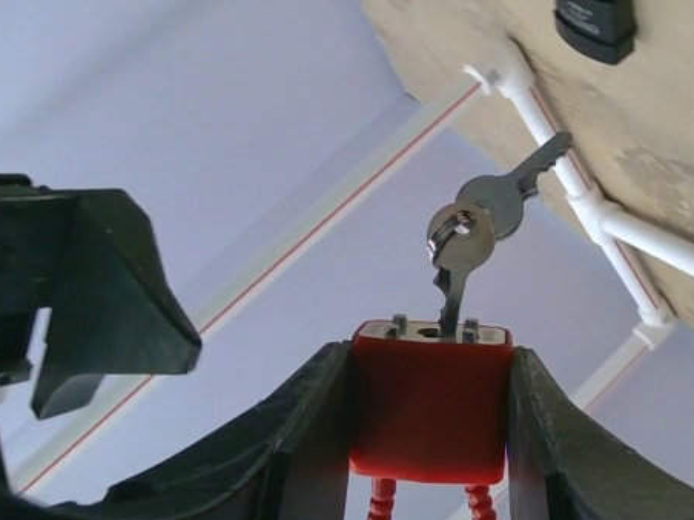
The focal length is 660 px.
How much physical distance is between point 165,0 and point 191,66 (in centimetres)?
9.0

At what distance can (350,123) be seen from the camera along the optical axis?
3.514 ft

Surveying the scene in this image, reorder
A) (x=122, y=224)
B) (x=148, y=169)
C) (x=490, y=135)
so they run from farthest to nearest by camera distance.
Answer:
(x=148, y=169)
(x=490, y=135)
(x=122, y=224)

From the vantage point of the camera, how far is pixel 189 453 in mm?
90

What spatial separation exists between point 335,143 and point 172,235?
284mm

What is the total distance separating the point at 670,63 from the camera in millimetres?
380

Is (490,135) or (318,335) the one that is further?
(318,335)

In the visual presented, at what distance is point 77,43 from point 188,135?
186 mm

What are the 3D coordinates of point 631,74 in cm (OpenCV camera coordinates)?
(19.7, -12.9, 42.9)

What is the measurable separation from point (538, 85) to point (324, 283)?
0.498 m

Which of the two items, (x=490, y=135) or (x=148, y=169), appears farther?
(x=148, y=169)

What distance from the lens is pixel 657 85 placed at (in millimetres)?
411

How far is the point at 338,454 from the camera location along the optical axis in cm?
11.8

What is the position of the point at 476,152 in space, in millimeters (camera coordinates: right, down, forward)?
(200, -164, 989)

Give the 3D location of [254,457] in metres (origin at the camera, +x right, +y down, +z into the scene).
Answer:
(-0.011, 0.025, 0.086)

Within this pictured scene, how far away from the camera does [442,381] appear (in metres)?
0.131

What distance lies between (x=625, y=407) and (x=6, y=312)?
2.197 feet

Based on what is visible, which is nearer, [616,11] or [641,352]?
[616,11]

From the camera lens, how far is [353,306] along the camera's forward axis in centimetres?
95.7

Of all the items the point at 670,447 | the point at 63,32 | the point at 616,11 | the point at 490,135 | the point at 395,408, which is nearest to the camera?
the point at 395,408

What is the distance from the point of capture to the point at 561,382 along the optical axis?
778 millimetres

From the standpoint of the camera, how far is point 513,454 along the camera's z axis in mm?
114

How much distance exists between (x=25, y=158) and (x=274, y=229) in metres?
0.356
